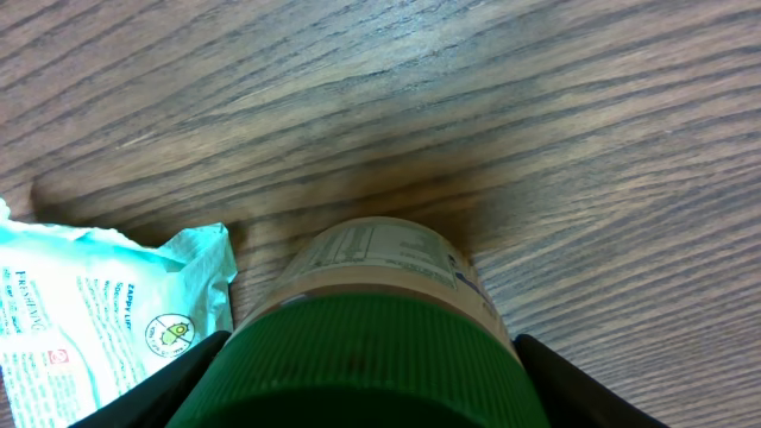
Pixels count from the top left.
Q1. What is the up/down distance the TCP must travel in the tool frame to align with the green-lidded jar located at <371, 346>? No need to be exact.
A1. Moving 28 millimeters up aligns it.

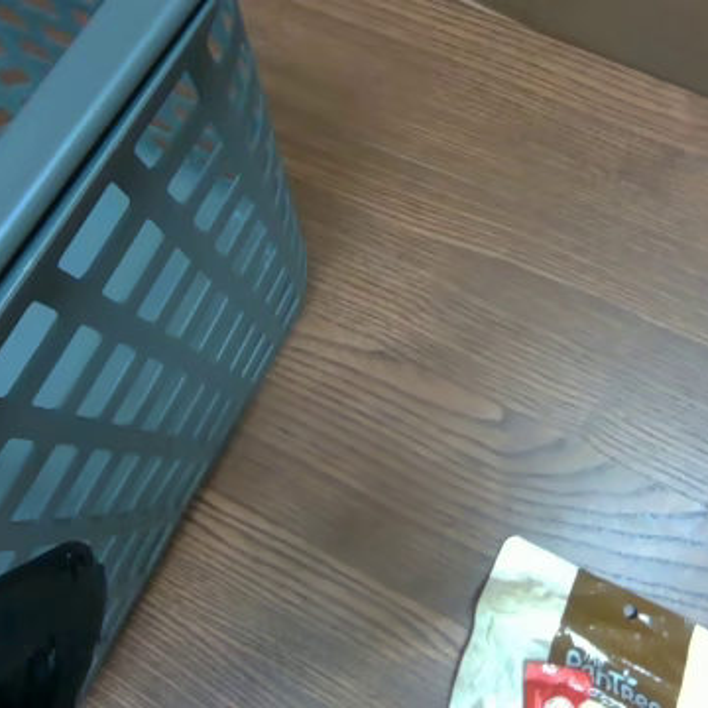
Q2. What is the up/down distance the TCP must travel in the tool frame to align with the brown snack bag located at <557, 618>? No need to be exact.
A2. Moving 208 millimeters down aligns it.

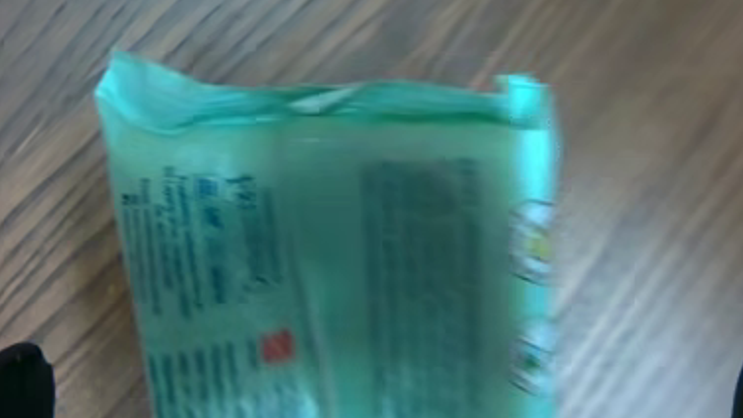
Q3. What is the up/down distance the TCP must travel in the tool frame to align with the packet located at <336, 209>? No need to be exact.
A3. Moving 22 millimeters up aligns it.

